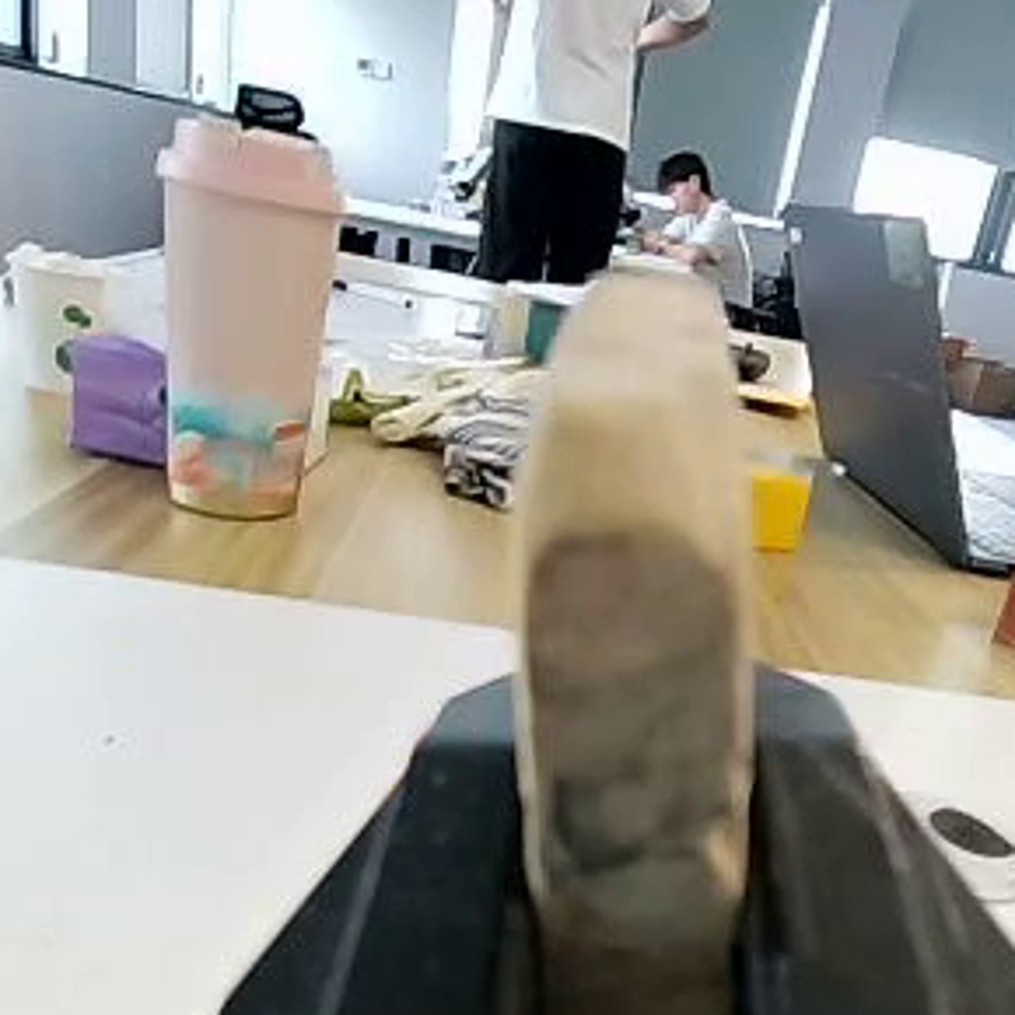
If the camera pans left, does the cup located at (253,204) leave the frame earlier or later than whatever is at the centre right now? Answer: later
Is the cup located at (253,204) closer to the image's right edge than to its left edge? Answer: no
